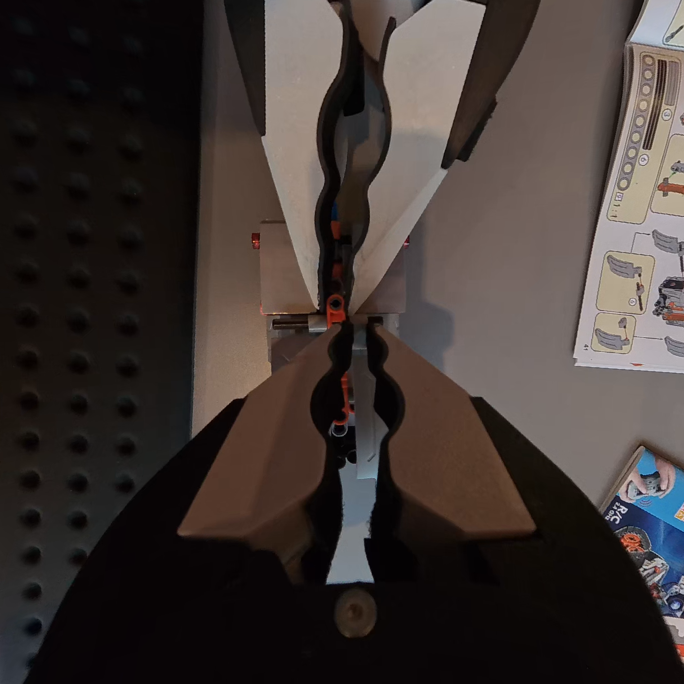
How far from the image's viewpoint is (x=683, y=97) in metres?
0.203

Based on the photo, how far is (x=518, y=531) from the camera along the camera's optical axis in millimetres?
61

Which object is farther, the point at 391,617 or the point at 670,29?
the point at 670,29

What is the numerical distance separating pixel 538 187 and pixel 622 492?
0.204 meters

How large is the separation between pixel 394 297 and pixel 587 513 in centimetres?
11.3

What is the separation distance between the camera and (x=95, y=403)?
7.73 inches

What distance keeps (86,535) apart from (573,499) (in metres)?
0.240

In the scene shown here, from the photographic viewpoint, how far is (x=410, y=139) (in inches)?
4.68

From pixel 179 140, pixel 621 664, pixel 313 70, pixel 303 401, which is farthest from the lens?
pixel 179 140

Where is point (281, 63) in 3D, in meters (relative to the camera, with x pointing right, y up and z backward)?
(-0.018, 0.086, -0.119)

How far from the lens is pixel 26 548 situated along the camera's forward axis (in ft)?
0.659

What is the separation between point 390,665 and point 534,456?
0.167 feet

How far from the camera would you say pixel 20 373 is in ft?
0.637

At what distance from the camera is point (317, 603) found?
50 millimetres

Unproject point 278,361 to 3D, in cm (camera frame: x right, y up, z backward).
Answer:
(-2.7, -0.9, -15.8)

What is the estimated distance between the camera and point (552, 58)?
209mm

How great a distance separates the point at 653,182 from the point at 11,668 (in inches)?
18.30

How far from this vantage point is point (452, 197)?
0.213m

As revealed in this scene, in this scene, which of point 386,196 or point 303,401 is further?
point 386,196

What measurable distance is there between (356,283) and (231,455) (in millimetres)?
84

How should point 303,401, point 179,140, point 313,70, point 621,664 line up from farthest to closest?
point 179,140
point 313,70
point 303,401
point 621,664

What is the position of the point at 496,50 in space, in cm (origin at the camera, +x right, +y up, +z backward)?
(4.5, 8.4, -10.6)

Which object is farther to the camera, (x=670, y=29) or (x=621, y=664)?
(x=670, y=29)
